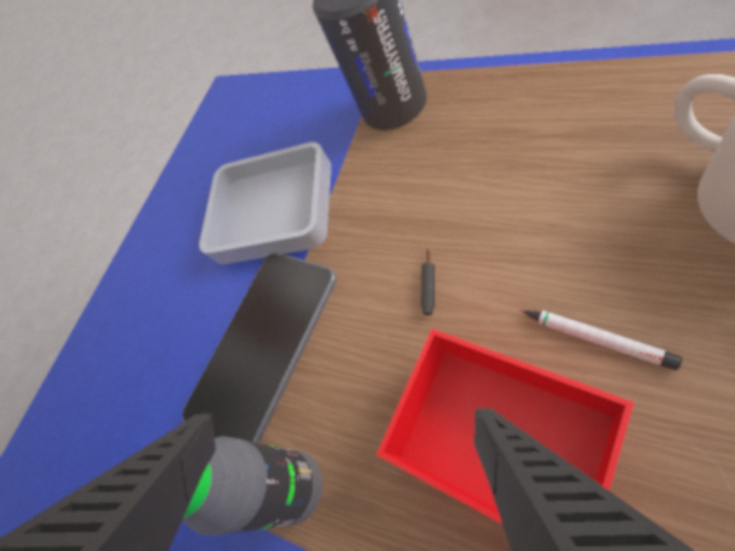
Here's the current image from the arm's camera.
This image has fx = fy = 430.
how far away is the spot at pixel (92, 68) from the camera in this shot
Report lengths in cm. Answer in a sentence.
Along the camera's viewing axis, the spot at pixel (92, 68) is 216.4 cm out.
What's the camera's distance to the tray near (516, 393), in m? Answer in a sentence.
The distance between the lens and the tray near (516, 393) is 0.275 m.
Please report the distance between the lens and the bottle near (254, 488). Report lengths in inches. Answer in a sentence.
The bottle near (254, 488) lies at roughly 8.7 in from the camera.
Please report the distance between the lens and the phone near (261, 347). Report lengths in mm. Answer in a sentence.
From where the picture was taken, the phone near (261, 347) is about 348 mm away.
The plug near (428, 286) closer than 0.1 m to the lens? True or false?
False
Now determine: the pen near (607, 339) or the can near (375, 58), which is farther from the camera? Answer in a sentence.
Between the pen near (607, 339) and the can near (375, 58), the object deeper in the scene is the can.
